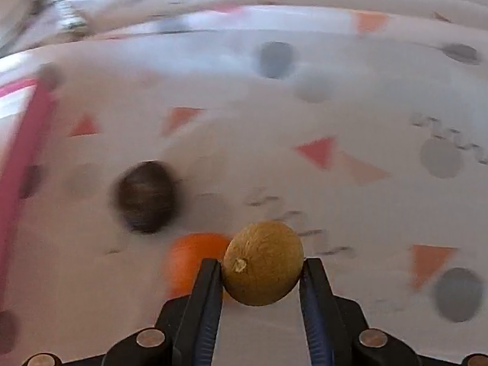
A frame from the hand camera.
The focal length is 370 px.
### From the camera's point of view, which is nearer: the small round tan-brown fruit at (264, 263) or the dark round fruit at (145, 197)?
the small round tan-brown fruit

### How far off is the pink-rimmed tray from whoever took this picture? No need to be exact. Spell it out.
twenty-one centimetres

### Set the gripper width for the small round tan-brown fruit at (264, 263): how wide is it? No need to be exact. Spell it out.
three centimetres

